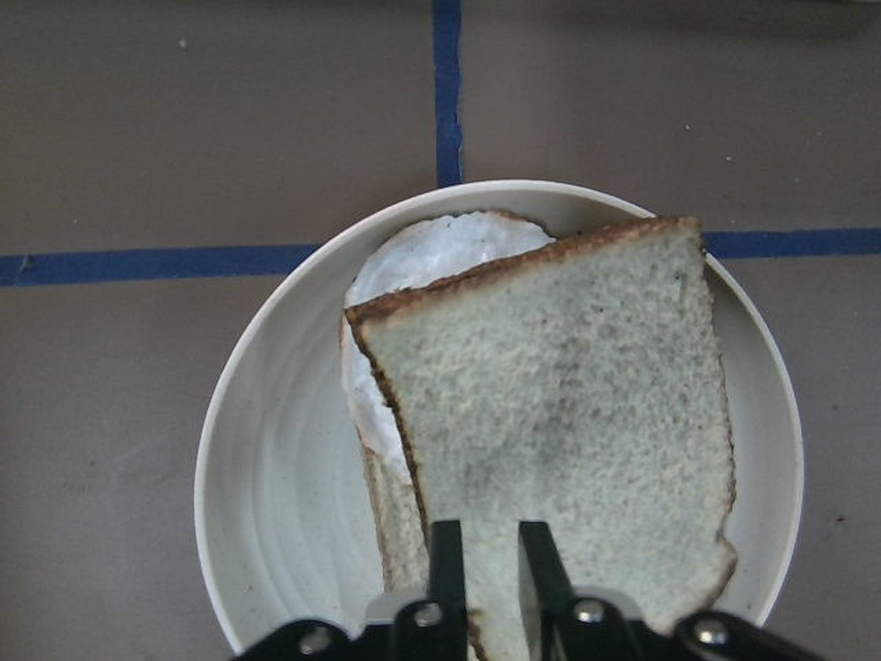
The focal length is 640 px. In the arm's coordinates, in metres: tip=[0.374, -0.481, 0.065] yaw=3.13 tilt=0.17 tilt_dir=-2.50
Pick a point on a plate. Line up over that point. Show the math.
Plate: pixel (276, 467)
Where the gripper would land: (473, 529)
Error right in the picture ≈ -0.059 m
Error up in the picture ≈ 0.013 m
Picture right, in the arm's axes = (cos(yaw), sin(yaw)) = (cos(3.13), sin(3.13)) = (-1.000, 0.012)
Picture up, in the arm's axes = (-sin(yaw), cos(yaw)) = (-0.012, -1.000)
Move = error right · picture right + error up · picture up = -0.059 · (-1.000, 0.012) + 0.013 · (-0.012, -1.000) = (0.059, -0.014) m
New position = tip + move = (0.374, -0.481) + (0.059, -0.014) = (0.433, -0.495) m
Distance to move = √(0.059² + (-0.014)²) = 0.061 m
Lined up before moving (within 0.02 m)? 0.061 ≥ 0.02, so no
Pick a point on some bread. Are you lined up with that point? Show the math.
Bread: pixel (565, 412)
Where the gripper would land: (473, 529)
Error right in the picture ≈ 0.027 m
Error up in the picture ≈ 0.033 m
Picture right, in the arm's axes = (cos(yaw), sin(yaw)) = (cos(3.13), sin(3.13)) = (-1.000, 0.012)
Picture up, in the arm's axes = (-sin(yaw), cos(yaw)) = (-0.012, -1.000)
Move = error right · picture right + error up · picture up = 0.027 · (-1.000, 0.012) + 0.033 · (-0.012, -1.000) = (-0.027, -0.033) m
New position = tip + move = (0.374, -0.481) + (-0.027, -0.033) = (0.347, -0.514) m
Distance to move = √((-0.027)² + (-0.033)²) = 0.043 m
Lined up (within 0.02 m)? 0.043 ≥ 0.02, so no
